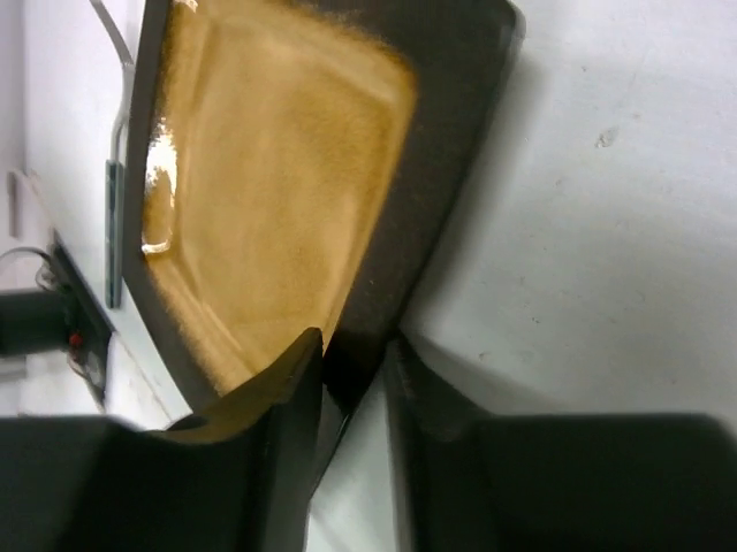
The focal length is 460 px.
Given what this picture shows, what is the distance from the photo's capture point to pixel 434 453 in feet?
0.146

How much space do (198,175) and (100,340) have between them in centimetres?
24.6

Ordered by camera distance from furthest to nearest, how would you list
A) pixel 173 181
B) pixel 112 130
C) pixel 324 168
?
1. pixel 112 130
2. pixel 173 181
3. pixel 324 168

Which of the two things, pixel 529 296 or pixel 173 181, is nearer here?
pixel 529 296

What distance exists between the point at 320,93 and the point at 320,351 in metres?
0.081

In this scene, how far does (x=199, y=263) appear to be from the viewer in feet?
0.728

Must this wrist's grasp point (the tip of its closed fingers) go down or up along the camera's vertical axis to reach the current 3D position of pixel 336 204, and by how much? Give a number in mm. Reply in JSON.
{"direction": "up", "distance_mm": 43}

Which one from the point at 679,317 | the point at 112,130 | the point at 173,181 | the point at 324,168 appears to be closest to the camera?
the point at 679,317

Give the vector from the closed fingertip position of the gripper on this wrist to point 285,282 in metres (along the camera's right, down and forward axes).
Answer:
(-0.027, -0.018, 0.023)

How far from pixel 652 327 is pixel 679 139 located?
0.038 m

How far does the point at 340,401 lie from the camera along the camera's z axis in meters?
0.148

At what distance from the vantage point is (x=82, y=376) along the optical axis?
436 millimetres

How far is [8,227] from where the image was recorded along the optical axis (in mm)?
628

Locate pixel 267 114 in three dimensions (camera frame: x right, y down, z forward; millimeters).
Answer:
(-38, -61, 167)

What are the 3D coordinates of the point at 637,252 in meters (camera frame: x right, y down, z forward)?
(0.056, -0.006, 0.094)

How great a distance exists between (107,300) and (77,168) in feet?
0.389

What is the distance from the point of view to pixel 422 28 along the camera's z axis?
105 millimetres

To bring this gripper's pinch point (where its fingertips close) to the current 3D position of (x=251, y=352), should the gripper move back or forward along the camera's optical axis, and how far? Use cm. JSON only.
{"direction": "forward", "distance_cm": 4.8}

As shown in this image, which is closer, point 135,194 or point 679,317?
point 679,317

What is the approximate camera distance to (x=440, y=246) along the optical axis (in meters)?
0.130

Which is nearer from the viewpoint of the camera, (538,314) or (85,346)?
(538,314)

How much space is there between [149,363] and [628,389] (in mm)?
302

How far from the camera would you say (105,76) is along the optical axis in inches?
12.18

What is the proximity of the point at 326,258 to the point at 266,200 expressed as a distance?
0.041m

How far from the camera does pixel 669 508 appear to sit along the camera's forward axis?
1.15 inches

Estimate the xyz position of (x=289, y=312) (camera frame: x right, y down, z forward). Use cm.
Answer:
(-3.1, 1.2, 17.2)

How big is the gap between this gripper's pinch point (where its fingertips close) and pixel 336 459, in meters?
0.054
